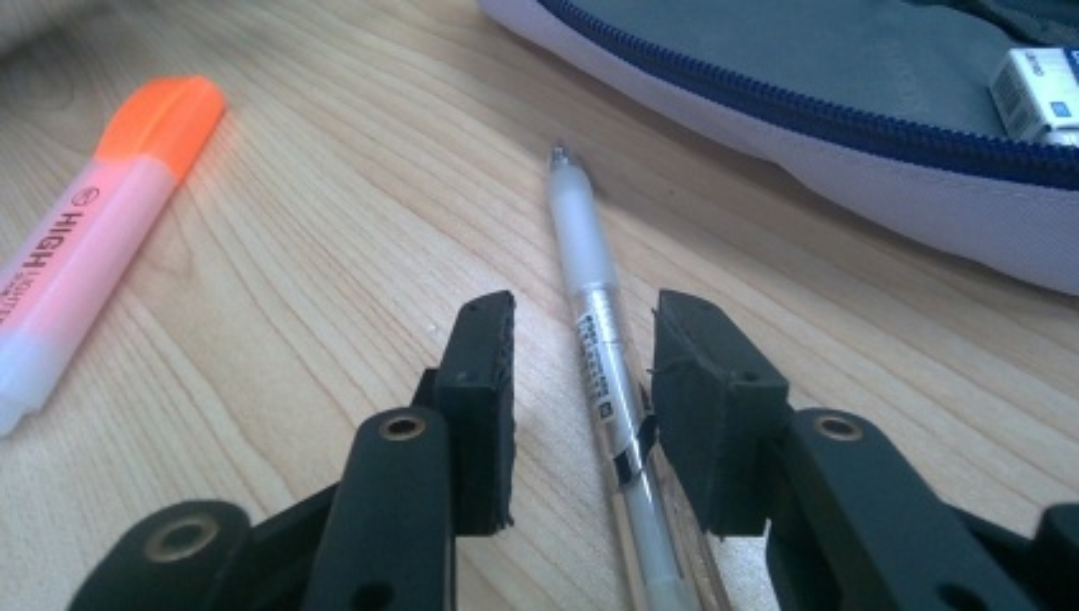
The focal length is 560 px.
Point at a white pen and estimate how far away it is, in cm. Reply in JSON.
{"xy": [578, 222], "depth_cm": 13.3}
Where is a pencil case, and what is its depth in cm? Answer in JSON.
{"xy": [833, 85], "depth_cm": 15.5}
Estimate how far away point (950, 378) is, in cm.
11.1
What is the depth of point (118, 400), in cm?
12.7
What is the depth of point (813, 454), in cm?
6.2
